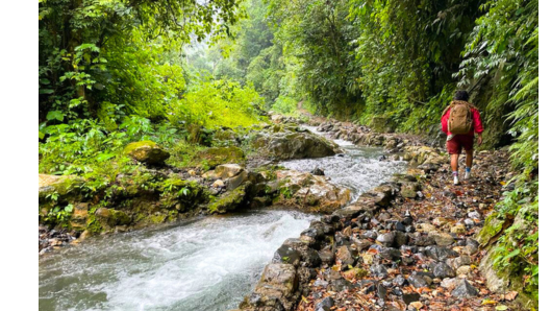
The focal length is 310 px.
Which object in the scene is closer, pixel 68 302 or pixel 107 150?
pixel 68 302

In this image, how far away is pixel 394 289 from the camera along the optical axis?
98.4 inches

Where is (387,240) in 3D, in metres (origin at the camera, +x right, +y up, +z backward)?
(1.24, -0.94, -3.32)

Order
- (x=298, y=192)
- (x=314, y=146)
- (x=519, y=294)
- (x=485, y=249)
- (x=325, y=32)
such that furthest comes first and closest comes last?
(x=325, y=32)
(x=314, y=146)
(x=298, y=192)
(x=485, y=249)
(x=519, y=294)

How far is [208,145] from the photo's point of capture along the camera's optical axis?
8.72 metres

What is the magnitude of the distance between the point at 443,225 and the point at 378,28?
30.6ft

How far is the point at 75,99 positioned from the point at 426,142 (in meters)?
9.92

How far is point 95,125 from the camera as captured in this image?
6231 mm

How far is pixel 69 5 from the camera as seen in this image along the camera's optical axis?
6355 mm

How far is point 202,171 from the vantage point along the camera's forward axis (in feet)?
22.1

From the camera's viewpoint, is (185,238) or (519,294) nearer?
(519,294)

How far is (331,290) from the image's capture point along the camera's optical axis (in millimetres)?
2603

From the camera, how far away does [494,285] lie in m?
2.24

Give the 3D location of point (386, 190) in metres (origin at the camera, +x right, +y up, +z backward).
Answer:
(1.83, -0.57, -4.94)

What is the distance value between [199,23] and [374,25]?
6.62 metres

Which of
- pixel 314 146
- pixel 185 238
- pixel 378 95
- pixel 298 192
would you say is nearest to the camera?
pixel 185 238

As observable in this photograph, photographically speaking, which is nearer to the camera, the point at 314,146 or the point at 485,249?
the point at 485,249

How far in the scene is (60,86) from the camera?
6553 mm

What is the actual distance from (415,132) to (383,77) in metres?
2.48

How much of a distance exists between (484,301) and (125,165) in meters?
5.39

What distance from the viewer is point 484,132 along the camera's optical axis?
7545 mm

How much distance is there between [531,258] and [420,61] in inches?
368

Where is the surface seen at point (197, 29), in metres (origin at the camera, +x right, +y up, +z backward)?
(-2.11, 3.40, -8.52)
